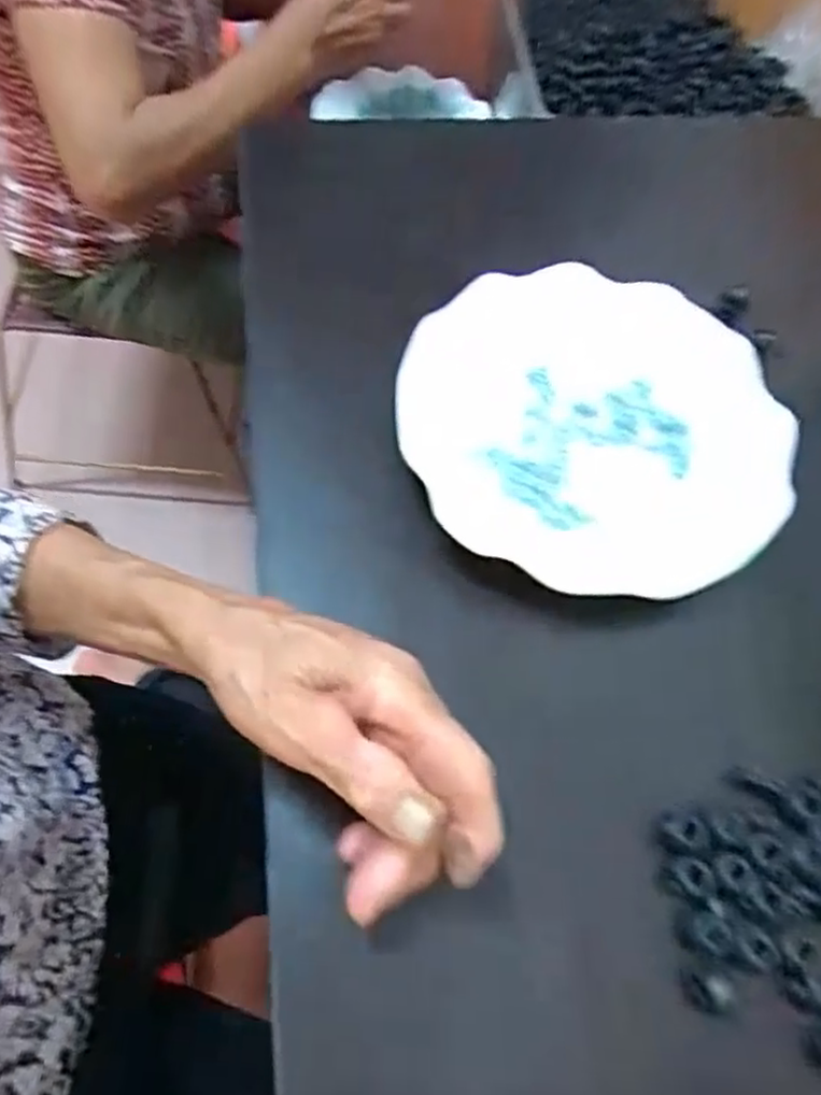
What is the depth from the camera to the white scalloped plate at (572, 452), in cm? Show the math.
Opposite edges: (396, 430), (799, 430)
Physical size parallel to the image plane ≈ 20.4 cm
Apparent size = 799 - 396 = 403 px
Focal length ≈ 740 px
Distance = focal length * physical size / apparent size = 740 * 20.4 / 403 = 37.5 cm
